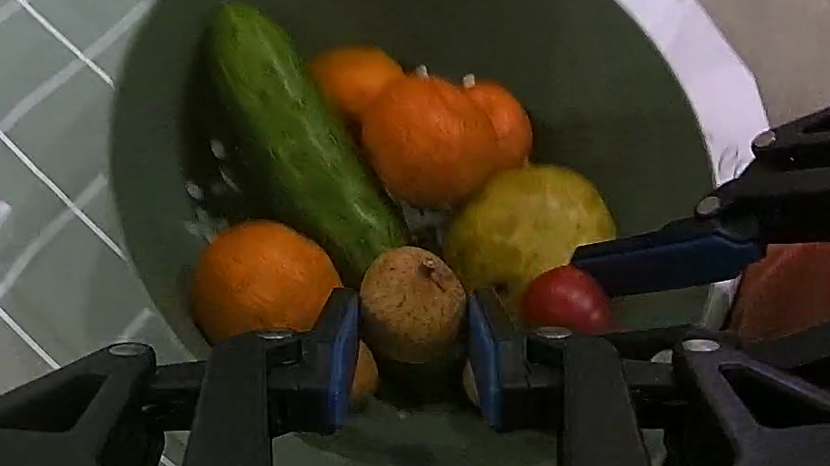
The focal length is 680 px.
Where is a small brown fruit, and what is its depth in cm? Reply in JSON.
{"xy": [413, 306], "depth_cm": 15.1}
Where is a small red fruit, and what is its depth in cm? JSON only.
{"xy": [567, 299], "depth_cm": 17.4}
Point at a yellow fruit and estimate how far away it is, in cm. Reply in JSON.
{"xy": [531, 220], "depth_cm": 21.5}
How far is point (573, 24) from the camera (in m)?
0.257
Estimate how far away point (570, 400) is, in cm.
8.5
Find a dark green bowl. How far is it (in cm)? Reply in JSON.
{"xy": [598, 13], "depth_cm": 24.9}
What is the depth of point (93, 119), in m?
0.246
